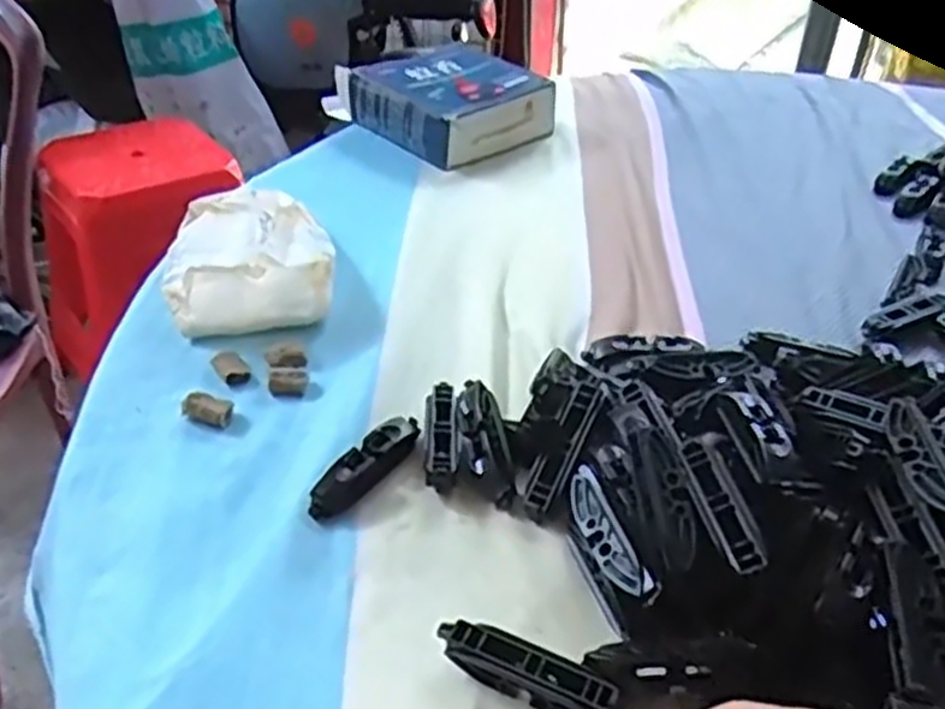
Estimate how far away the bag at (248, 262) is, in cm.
61.5
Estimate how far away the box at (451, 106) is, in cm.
83.2
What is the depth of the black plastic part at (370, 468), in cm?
47.4
